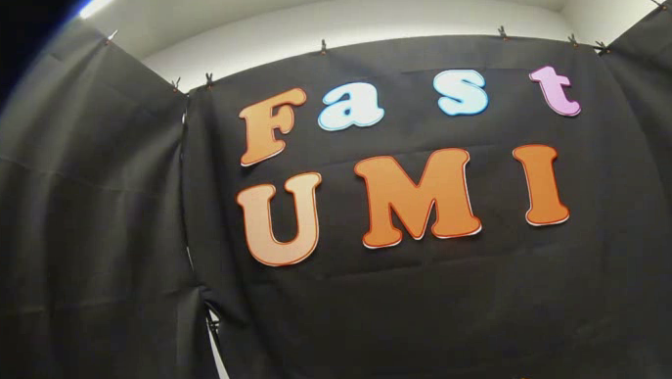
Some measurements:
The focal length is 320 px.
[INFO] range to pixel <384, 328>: 99.0 centimetres.
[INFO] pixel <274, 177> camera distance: 128.8 centimetres.
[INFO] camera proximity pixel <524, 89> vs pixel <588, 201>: Pixel <588, 201>.
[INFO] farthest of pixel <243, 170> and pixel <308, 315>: Pixel <243, 170>.
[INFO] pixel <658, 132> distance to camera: 82.9 centimetres.
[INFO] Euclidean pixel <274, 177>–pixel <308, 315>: 62.2 centimetres.
